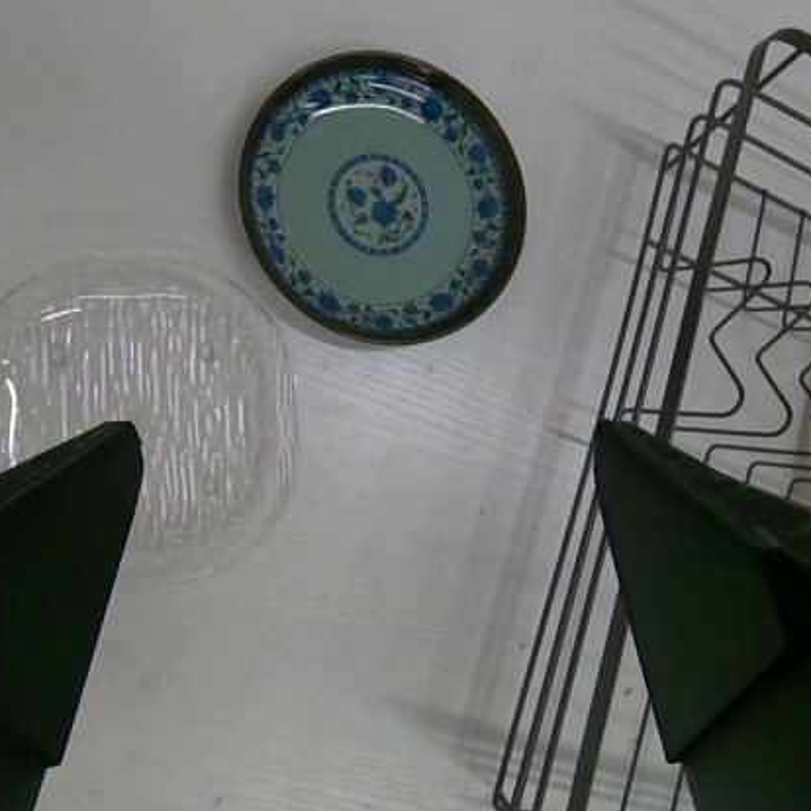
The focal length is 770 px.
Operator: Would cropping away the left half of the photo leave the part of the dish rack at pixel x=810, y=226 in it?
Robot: yes
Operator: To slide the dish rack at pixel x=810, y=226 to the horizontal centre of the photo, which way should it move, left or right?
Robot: left
